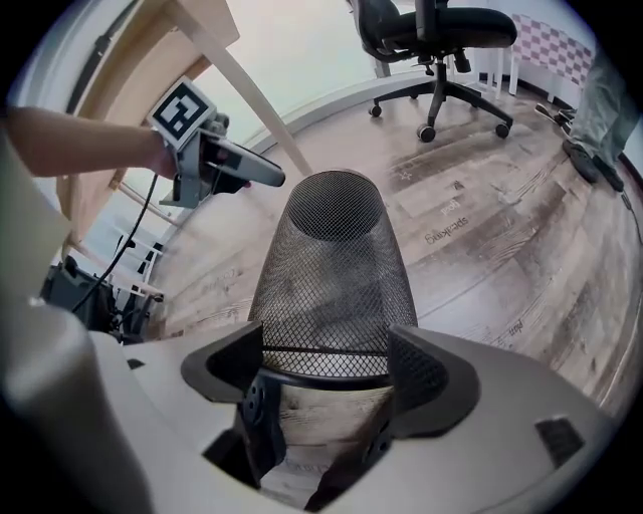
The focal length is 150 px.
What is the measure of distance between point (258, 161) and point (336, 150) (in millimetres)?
540

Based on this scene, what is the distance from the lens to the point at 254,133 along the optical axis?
1.019m

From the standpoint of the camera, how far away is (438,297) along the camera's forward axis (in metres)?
0.246

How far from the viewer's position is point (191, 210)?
40.69 inches

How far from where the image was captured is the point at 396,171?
411 mm

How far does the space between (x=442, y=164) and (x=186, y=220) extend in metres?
1.705

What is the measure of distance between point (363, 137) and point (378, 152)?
163mm

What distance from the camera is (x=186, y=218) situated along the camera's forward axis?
1073 millimetres

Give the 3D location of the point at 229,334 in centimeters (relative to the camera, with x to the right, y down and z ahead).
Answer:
(-4.1, 3.6, 5.7)

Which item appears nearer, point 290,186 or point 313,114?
point 290,186

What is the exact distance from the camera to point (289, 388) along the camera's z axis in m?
0.275

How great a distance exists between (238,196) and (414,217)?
83.0 centimetres

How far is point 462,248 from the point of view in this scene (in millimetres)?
259

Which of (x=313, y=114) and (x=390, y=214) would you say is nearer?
(x=390, y=214)

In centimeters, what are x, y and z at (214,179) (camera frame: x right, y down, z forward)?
(-15.8, -11.1, 18.4)

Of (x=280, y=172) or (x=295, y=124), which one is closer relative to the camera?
(x=280, y=172)

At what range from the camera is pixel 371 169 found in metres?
0.453
